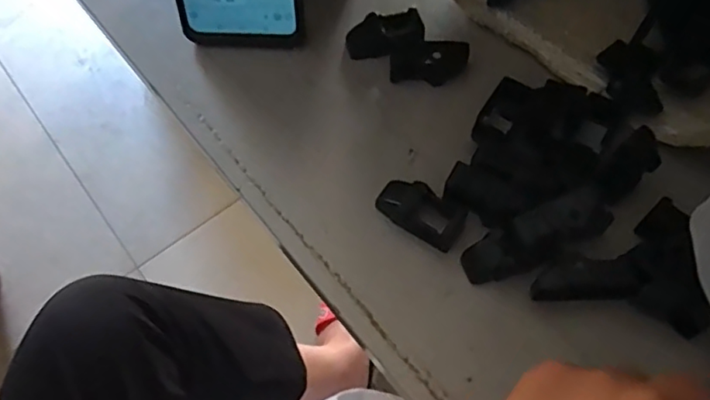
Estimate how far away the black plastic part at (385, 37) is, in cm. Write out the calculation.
Edges: (345, 42), (423, 23)
Actual span ~ 5.1 cm
Span in the image = sqrt((423 - 345)**2 + (42 - 23)**2) = 80 px
Focal length ~ 600 px
Distance = focal length * actual span / span in the image = 600 * 5.1 / 80 = 38.2 cm
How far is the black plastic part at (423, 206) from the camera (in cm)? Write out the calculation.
Edges: (384, 187), (459, 235)
Actual span ~ 4.9 cm
Span in the image = sqrt((459 - 384)**2 + (235 - 187)**2) = 89 px
Distance = focal length * actual span / span in the image = 600 * 4.9 / 89 = 33.0 cm
